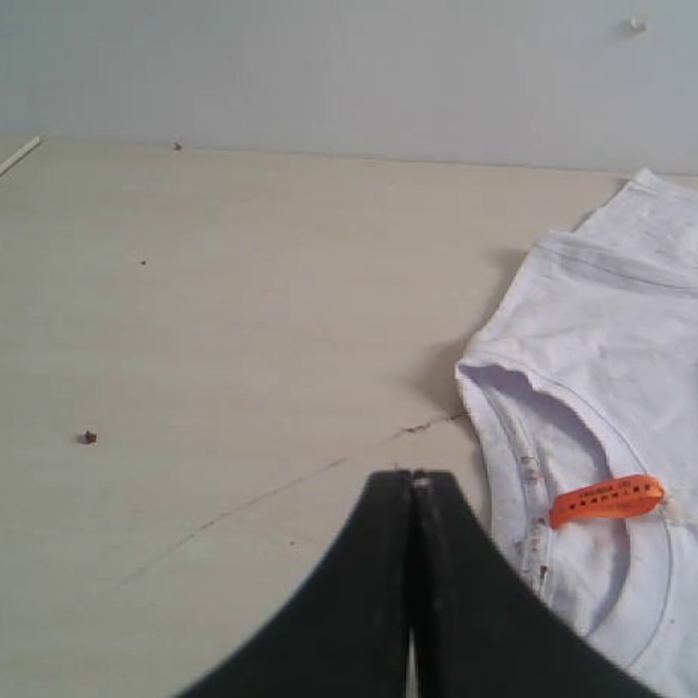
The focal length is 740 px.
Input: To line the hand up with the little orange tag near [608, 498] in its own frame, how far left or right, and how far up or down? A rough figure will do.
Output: 9 cm right / 11 cm down
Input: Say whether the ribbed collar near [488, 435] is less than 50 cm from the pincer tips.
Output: Yes
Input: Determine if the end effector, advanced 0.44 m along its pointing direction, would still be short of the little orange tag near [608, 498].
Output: No
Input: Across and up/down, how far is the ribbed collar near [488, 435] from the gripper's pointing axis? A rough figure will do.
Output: 4 cm right / 11 cm down
